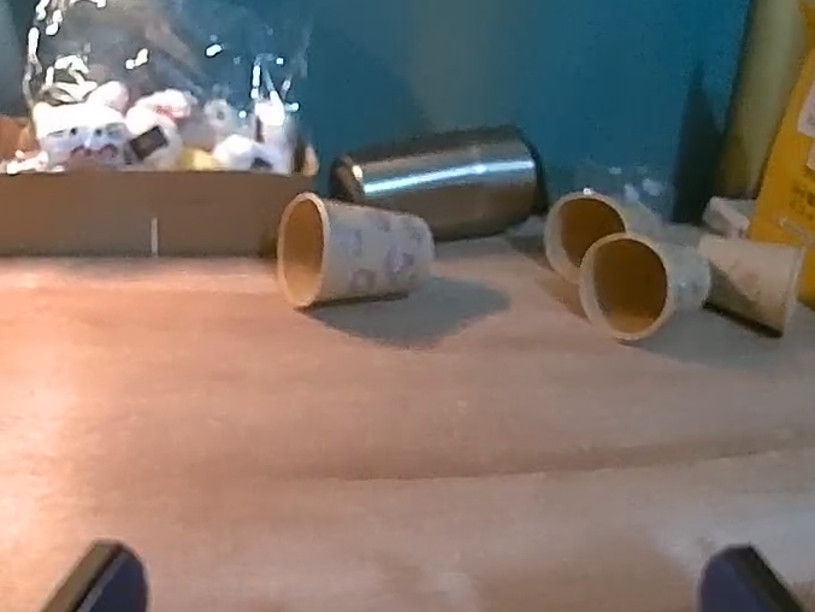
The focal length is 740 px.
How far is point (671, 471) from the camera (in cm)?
37.9
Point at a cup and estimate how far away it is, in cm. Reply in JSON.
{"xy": [337, 252], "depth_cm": 42.2}
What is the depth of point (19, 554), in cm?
26.4
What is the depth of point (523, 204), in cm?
58.8
